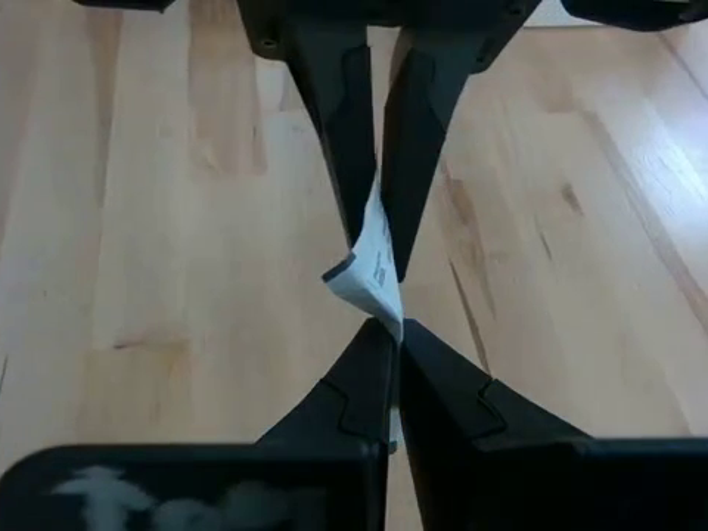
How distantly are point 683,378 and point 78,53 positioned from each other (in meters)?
0.394

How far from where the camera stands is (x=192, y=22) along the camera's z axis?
13.08 inches

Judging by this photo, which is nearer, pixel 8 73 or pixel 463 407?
pixel 463 407

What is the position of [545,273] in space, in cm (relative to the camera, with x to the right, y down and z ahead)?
(10.0, 0.4, 25.1)

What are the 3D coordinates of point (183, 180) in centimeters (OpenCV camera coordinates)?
(-9.3, -4.6, 26.4)

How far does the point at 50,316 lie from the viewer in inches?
8.64

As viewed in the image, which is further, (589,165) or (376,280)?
(589,165)

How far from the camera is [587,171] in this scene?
11.40 inches

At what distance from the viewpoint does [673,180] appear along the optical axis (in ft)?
0.956

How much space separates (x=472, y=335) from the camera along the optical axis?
0.757 feet

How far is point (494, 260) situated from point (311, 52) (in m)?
0.174

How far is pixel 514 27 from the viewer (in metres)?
0.123

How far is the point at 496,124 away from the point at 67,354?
0.880 feet

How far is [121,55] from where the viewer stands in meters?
0.310

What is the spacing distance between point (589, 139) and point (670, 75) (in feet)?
0.344

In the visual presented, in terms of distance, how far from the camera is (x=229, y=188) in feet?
0.863

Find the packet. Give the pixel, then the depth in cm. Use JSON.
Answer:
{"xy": [388, 323], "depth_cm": 9.7}

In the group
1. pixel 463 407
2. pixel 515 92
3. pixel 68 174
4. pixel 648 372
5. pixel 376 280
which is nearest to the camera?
pixel 463 407
